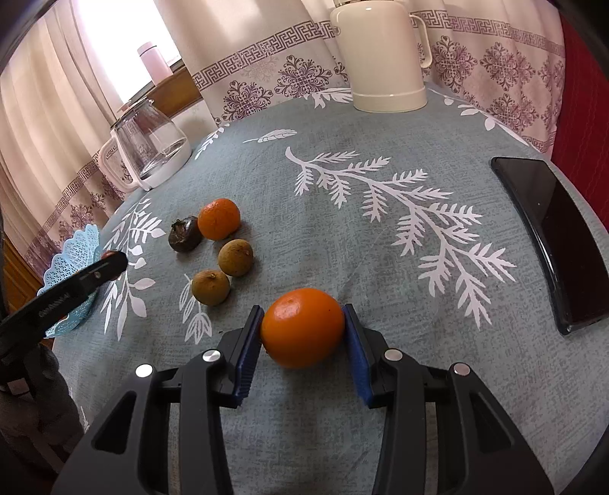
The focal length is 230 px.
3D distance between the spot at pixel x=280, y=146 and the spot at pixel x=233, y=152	0.098 m
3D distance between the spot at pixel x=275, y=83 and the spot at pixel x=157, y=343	0.588 m
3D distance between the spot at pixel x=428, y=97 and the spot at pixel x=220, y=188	0.363 m
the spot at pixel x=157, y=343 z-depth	0.157 m
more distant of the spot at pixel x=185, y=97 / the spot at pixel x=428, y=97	The spot at pixel x=185, y=97
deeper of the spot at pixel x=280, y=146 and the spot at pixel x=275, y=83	The spot at pixel x=275, y=83
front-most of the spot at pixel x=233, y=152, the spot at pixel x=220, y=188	The spot at pixel x=220, y=188
